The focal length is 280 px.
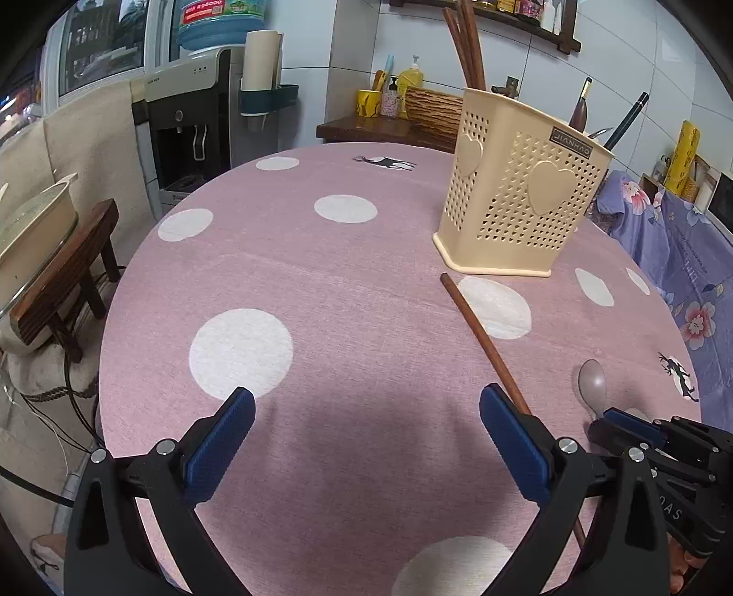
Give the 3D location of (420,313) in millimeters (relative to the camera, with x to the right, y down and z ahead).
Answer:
(38, 4, 199)

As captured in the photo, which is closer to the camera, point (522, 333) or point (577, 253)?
point (522, 333)

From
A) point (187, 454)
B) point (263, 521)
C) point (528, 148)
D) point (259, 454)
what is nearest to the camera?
point (187, 454)

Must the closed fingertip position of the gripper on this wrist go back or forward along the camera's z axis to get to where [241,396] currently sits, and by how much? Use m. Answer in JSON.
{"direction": "back", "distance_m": 0.032}

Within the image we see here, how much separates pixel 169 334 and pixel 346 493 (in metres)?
0.151

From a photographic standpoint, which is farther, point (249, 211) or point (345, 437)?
point (249, 211)

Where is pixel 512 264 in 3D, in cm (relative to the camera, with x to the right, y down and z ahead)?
(13.9, -4.1, 24.1)

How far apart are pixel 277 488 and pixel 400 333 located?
121 mm

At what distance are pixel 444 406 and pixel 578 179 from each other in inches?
8.40

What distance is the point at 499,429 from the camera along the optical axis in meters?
0.090

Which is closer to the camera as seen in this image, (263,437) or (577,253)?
(263,437)

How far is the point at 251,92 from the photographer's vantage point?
1.557ft

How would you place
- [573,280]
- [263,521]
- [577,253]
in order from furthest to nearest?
[577,253] → [573,280] → [263,521]

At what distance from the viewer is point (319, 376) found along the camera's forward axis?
156mm

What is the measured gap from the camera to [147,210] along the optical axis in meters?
0.667

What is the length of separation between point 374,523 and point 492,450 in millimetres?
76

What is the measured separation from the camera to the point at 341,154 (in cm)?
44.7

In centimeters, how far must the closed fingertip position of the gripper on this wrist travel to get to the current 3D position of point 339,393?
2.8

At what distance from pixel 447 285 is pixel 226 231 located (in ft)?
0.700

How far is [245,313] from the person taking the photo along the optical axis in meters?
0.180

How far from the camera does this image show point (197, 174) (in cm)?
72.8

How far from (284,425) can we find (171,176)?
3.008ft

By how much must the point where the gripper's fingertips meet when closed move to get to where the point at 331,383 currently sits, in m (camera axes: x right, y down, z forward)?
(-0.020, 0.008, 0.023)

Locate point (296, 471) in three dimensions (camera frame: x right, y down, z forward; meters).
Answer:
(-0.034, 0.079, 0.117)

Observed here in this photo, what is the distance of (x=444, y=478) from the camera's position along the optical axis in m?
0.120

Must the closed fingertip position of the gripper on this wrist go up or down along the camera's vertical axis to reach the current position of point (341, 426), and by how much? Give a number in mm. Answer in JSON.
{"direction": "down", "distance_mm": 27}

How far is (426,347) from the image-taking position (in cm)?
17.8
